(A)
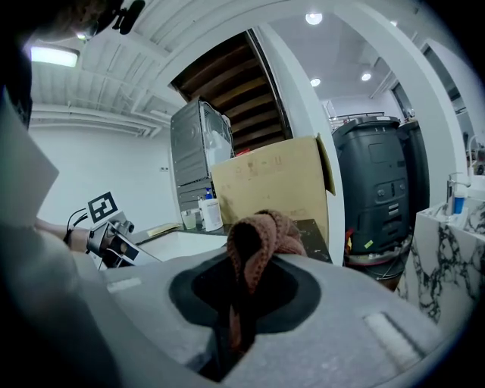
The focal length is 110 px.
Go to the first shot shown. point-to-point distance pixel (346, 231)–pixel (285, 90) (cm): 150.8
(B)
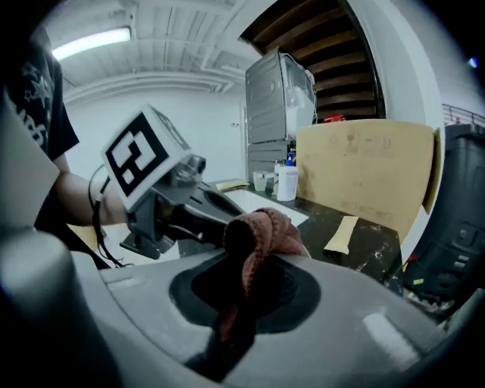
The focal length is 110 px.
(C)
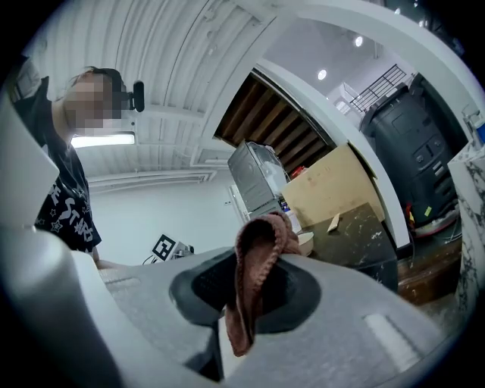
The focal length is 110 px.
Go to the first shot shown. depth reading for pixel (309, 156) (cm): 41.3
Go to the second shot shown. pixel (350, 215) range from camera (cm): 32.6
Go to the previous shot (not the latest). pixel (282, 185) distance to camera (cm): 46.2
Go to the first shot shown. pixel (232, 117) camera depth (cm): 177.2
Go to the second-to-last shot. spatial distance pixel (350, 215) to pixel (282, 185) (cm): 29.0
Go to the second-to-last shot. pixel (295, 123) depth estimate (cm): 73.4
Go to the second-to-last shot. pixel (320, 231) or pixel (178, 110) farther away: pixel (178, 110)
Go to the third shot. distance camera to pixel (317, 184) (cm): 62.3
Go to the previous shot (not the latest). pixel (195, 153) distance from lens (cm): 222.9
